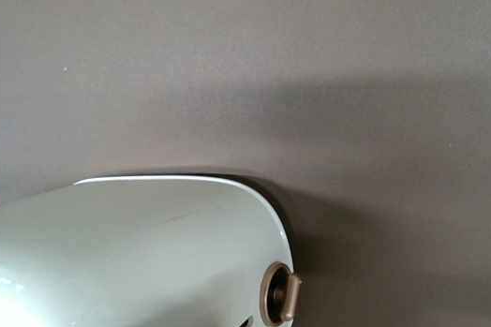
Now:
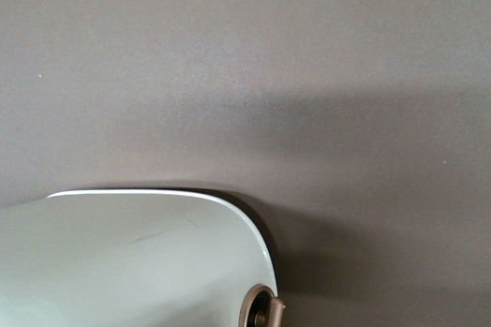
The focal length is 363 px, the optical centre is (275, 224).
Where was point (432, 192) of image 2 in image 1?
[438, 174]
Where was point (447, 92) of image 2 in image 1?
[453, 79]
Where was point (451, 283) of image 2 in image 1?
[456, 258]
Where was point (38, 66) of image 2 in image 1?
[64, 60]
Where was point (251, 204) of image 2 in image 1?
[268, 188]
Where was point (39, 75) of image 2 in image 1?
[64, 68]
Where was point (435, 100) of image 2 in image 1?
[441, 87]
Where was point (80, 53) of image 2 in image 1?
[103, 47]
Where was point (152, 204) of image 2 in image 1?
[177, 188]
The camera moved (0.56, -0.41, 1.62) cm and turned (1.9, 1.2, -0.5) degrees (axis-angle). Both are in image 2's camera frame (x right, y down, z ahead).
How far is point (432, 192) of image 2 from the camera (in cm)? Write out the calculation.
Match in image 1: (438, 174)
Lens distortion: small
With the camera's turn undone = (438, 174) rotated by (-1.9, -1.2, 0.5) degrees = (429, 188)
Parallax in y = 188 − 192 = -4 px, too small to triangulate
Depth by eye ≈ 18.5 cm
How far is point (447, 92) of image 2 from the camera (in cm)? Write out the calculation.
Match in image 1: (453, 79)
Lens distortion: small
With the camera's turn undone = (453, 79) rotated by (-1.9, -1.2, 0.5) degrees = (443, 96)
Parallax in x = 443 − 447 = -4 px, too small to triangulate
Depth by eye ≈ 16.9 cm
